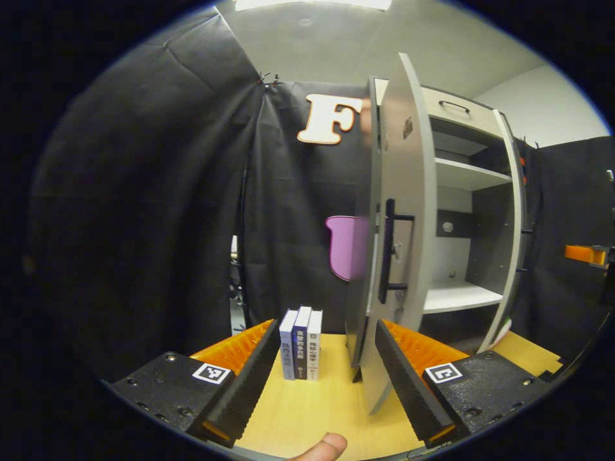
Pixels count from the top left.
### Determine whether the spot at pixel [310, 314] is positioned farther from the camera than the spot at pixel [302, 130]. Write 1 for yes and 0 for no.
0

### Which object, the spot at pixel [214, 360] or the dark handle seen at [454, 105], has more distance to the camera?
dark handle seen at [454, 105]

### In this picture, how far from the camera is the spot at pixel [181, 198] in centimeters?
50.0

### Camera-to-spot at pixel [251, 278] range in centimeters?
74.5

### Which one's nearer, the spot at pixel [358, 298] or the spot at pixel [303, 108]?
spot at pixel [358, 298]

